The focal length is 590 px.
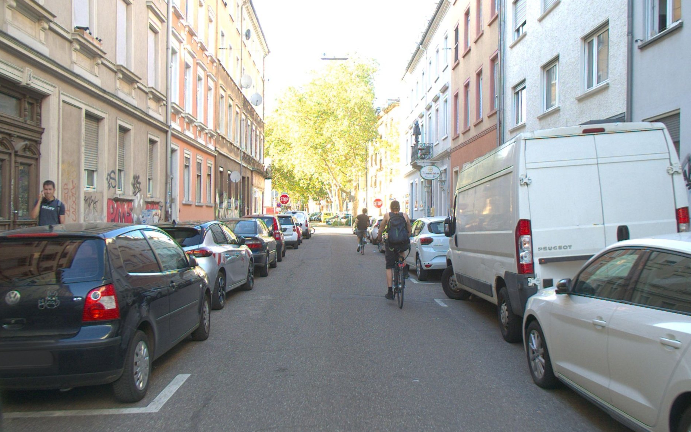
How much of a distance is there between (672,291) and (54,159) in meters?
12.2

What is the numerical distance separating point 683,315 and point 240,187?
35.4 meters

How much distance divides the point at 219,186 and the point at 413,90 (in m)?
19.6

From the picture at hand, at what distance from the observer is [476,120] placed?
81.3 ft

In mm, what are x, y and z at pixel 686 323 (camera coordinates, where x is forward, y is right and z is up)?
(3433, 1980, -595)

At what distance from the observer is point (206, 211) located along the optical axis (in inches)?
1092

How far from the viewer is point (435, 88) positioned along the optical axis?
1376 inches

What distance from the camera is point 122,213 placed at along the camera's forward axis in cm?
1669

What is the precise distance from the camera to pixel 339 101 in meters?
74.5

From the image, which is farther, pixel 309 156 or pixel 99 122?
pixel 309 156

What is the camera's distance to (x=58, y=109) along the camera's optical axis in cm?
1271

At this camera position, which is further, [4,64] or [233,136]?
[233,136]

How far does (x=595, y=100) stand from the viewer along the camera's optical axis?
13628mm

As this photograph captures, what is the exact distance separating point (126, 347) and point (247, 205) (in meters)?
36.5

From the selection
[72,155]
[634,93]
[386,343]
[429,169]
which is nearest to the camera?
[386,343]

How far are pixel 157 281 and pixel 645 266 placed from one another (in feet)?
13.5

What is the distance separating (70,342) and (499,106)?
18566mm

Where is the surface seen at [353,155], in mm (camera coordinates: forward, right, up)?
(76194, 1069, 7423)

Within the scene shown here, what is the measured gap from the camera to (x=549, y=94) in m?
17.2

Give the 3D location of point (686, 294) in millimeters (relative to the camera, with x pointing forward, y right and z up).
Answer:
(3569, 2055, -451)

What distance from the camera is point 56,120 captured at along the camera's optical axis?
12542mm

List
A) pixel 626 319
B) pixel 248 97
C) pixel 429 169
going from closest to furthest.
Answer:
1. pixel 626 319
2. pixel 429 169
3. pixel 248 97
